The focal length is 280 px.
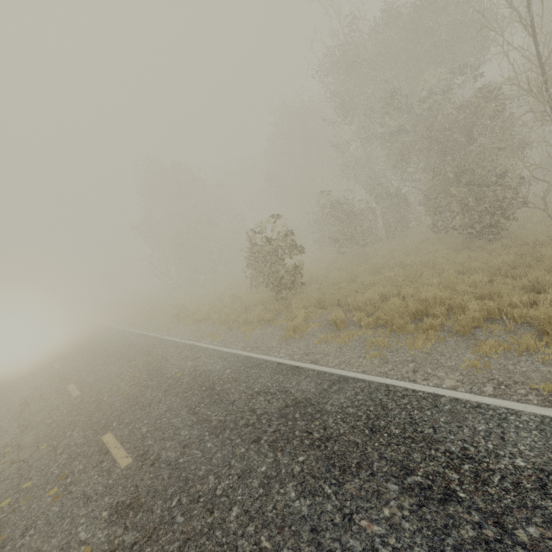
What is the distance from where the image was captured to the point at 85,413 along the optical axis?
22.6 ft

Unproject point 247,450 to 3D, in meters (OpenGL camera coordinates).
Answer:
(-0.44, -2.63, -4.16)

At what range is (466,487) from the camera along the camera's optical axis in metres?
2.84

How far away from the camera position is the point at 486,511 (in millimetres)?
2594

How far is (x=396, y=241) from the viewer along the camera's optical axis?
17.3m

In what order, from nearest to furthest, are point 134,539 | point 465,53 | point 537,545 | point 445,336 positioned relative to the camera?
point 537,545 < point 134,539 < point 445,336 < point 465,53

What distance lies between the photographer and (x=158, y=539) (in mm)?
3199

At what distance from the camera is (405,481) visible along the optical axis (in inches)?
121

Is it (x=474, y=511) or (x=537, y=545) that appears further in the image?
(x=474, y=511)

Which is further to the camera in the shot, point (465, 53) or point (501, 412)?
point (465, 53)

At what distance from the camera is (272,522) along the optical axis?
3023 millimetres

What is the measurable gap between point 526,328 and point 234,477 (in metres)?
6.16

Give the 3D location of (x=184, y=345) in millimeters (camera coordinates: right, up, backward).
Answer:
(-3414, -2580, -10258)

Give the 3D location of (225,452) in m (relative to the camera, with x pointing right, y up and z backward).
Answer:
(-0.78, -2.71, -4.25)

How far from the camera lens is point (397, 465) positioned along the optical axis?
329cm

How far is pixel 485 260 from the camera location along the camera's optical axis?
952 cm

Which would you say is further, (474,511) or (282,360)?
(282,360)

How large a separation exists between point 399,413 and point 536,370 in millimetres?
2421

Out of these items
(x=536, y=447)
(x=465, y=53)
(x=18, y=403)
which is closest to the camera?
(x=536, y=447)

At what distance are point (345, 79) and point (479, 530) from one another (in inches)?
779

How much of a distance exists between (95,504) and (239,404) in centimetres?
249

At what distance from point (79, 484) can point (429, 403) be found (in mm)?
5707

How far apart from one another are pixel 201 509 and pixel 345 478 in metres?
1.82
